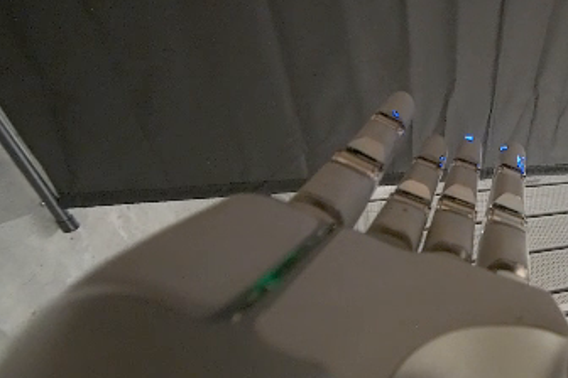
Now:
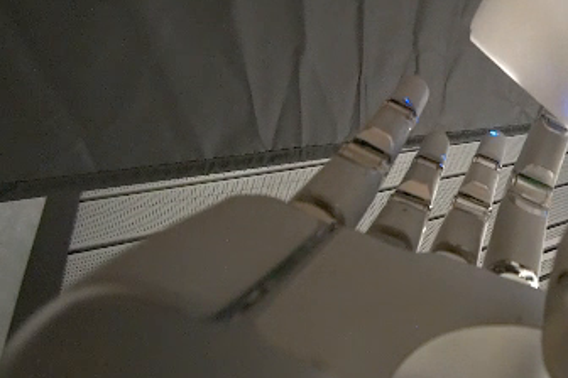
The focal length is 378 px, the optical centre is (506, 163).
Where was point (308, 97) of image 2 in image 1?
[450, 128]
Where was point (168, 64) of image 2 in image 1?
[363, 101]
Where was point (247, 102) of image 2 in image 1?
[408, 130]
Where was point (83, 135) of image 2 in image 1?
[306, 150]
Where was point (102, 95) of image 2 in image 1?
[322, 122]
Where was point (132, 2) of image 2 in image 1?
[351, 58]
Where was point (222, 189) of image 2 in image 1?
[380, 199]
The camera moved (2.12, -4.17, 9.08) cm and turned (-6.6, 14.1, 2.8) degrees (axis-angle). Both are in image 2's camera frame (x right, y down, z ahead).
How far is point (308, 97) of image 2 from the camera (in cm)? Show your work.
Same point in image 1: (450, 128)
Lens distortion: small
Without the rotation = (450, 128) rotated by (6.6, -14.1, -2.8) degrees = (344, 84)
Disparity in x = 344 - 308 = 36 px
Pixels from centre = 344 - 506 = -162 px
Depth = (focal length × move right - pixels from centre × move ahead) / disparity = (378 × 2.12 - (-162) × 9.08) / 36 = (801.36 - (-1470.96)) / 36 = 2272.32 / 36 = 63.1 cm
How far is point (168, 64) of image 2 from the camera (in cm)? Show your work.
Same point in image 1: (363, 101)
Lens distortion: small, but non-square pixels can throw off triangulation
Depth ≈ 50.6 cm
